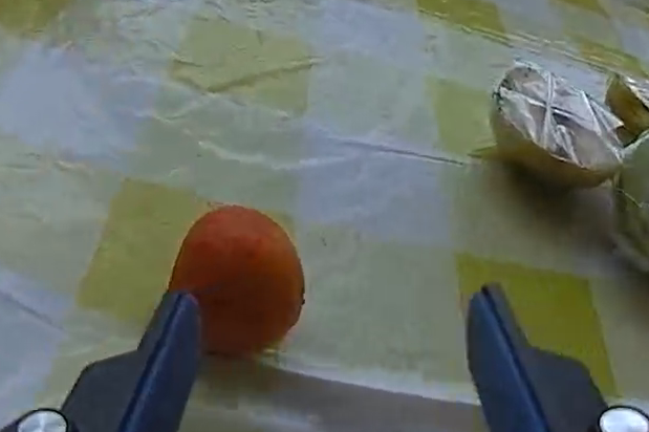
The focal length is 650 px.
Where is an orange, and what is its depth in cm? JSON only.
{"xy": [237, 278], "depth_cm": 14.7}
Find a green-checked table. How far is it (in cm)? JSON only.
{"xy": [235, 0], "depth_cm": 31.0}
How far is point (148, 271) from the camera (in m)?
0.175
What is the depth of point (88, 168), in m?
0.196
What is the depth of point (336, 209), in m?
0.221
